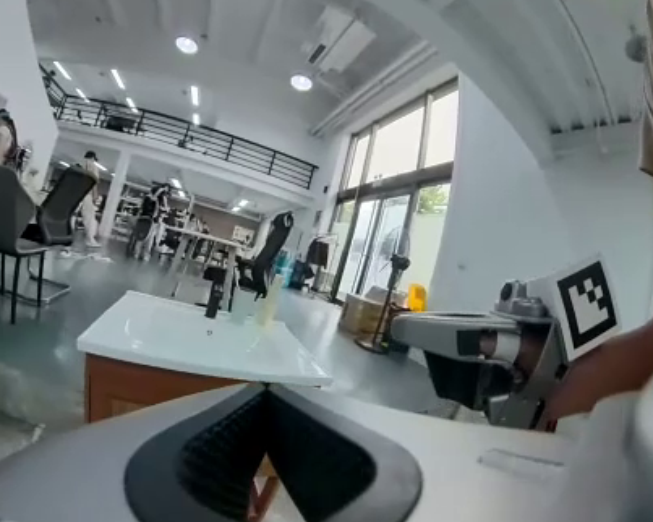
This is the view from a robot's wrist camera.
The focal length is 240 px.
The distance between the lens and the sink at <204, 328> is 0.62 metres.
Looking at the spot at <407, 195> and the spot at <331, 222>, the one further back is the spot at <331, 222>.
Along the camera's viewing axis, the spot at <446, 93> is 3.77 metres out.
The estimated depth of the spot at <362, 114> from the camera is 5.26 metres.
